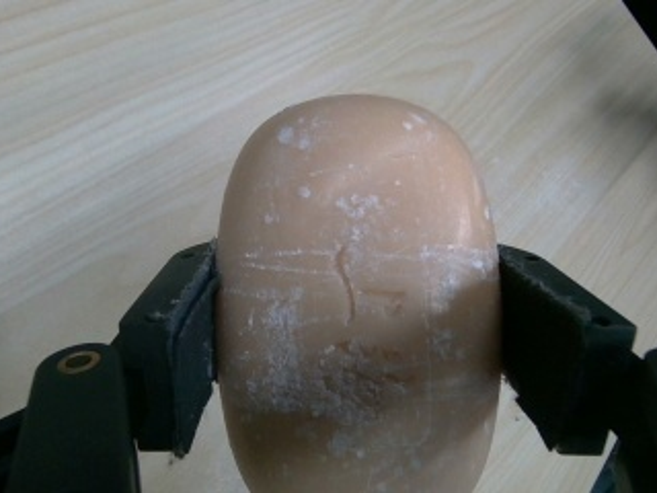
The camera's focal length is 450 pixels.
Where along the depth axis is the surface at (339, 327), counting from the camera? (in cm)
7.8 centimetres
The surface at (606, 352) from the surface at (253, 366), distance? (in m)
0.057 metres
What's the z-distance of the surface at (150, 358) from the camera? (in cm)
6.7 centimetres
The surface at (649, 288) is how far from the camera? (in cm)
32.8 centimetres
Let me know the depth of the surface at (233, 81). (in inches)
8.8 inches
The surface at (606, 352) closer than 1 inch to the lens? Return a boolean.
False
